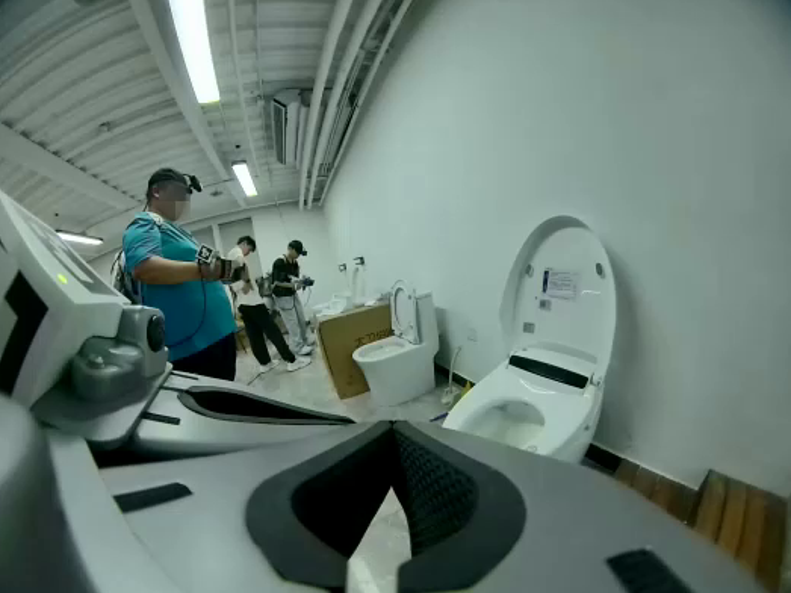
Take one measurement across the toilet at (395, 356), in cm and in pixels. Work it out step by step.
Real size ≈ 86.2 cm
Edge pixels: (395, 283), (395, 404)
Size in pixels = 404 − 283 = 121 px
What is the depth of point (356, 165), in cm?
223.7
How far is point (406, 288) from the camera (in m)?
1.529
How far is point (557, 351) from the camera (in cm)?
72.4
